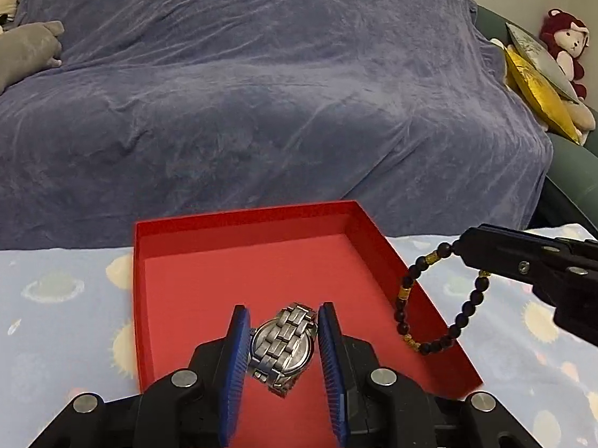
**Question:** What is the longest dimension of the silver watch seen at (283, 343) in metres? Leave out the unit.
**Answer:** 0.033

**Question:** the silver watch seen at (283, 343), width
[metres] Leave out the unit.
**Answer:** 0.022

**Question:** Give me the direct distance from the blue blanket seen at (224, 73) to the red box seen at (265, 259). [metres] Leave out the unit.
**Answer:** 0.659

